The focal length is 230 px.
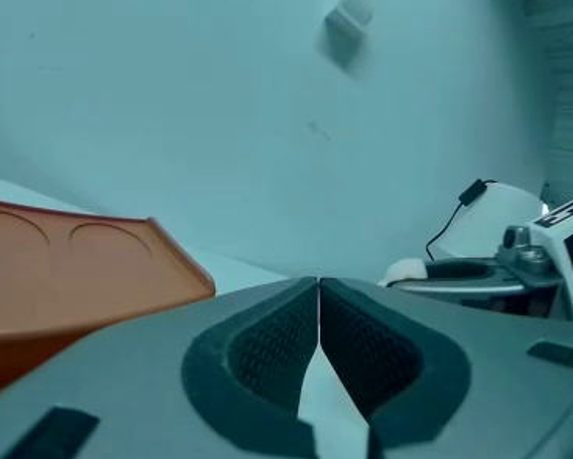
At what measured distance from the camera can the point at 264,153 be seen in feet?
1.433

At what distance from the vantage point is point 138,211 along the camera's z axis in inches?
15.74

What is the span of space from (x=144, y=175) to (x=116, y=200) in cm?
6.9

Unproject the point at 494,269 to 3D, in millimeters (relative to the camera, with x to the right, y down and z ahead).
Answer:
(167, 44, 158)

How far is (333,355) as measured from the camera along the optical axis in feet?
0.356

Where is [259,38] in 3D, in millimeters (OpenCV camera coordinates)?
(-60, -347, 342)

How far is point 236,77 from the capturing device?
0.362m

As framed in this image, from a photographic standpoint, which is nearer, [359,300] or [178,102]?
[359,300]

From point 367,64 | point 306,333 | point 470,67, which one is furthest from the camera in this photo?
point 470,67

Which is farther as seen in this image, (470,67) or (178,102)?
(470,67)

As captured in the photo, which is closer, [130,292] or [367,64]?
[130,292]

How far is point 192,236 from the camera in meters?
0.451

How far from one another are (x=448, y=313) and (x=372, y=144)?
52.3cm

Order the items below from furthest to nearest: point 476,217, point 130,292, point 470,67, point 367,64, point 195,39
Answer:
point 470,67
point 367,64
point 476,217
point 195,39
point 130,292

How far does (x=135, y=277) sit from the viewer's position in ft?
0.674

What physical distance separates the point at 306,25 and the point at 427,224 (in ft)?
2.221

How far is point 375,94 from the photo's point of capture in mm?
465

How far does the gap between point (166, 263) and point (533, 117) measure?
73.17 inches

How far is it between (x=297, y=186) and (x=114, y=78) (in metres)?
0.397

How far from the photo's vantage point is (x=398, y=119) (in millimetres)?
515

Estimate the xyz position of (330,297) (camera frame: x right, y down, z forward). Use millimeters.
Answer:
(19, 31, 106)

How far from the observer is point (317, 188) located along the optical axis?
1.653 ft

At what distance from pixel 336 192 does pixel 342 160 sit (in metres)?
0.077
